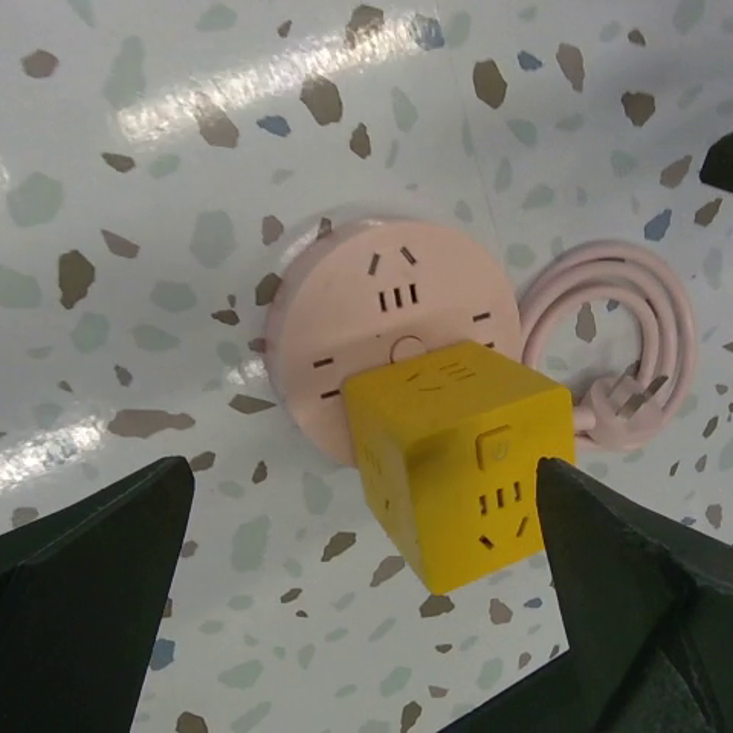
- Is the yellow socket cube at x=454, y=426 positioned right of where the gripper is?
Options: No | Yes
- Yes
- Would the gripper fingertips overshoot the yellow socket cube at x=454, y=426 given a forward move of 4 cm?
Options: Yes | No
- Yes
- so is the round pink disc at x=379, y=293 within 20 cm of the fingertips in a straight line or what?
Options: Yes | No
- Yes
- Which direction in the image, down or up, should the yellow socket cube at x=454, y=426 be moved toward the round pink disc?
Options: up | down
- up
